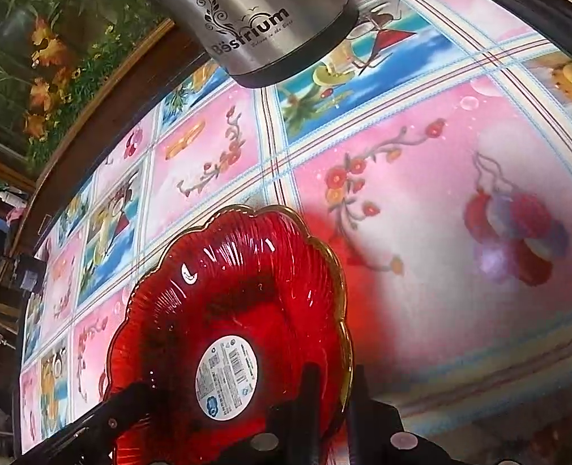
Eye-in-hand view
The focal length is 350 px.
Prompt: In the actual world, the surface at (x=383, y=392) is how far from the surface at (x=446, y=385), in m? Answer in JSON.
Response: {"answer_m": 0.025}

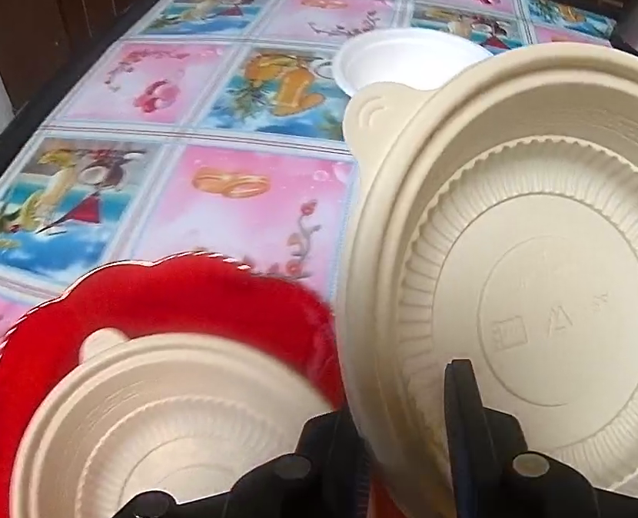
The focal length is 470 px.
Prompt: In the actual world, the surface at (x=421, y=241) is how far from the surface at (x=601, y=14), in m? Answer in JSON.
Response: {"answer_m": 0.640}

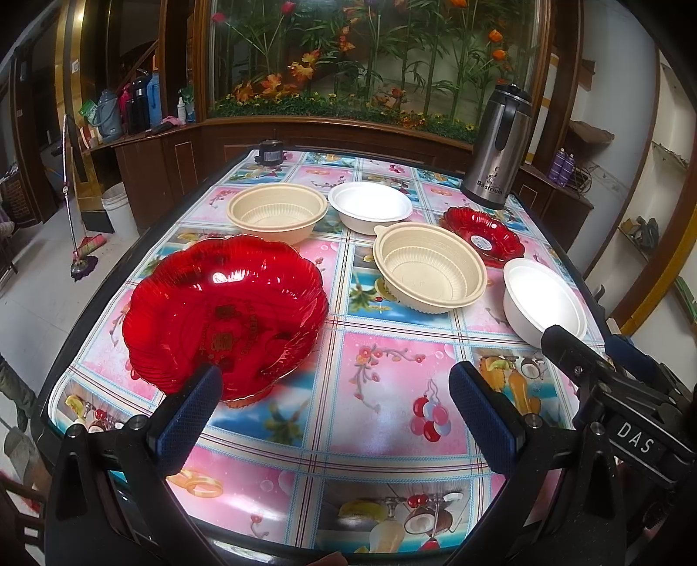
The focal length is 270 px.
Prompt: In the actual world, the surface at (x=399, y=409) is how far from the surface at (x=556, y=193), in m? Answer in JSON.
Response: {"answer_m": 1.563}

